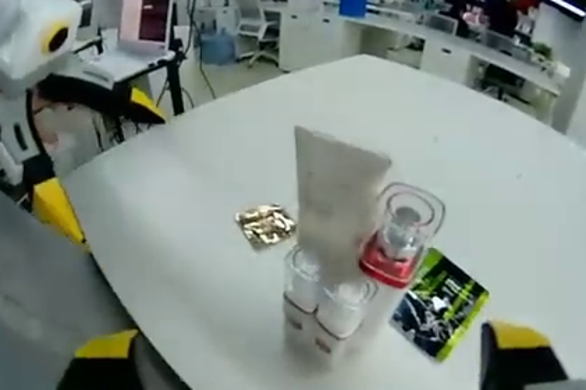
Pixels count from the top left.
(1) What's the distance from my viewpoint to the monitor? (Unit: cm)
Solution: 49.3 centimetres
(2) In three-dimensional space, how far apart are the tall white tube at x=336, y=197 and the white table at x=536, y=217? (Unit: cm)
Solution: 44.2 centimetres
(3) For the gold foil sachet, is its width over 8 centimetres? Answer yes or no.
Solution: No
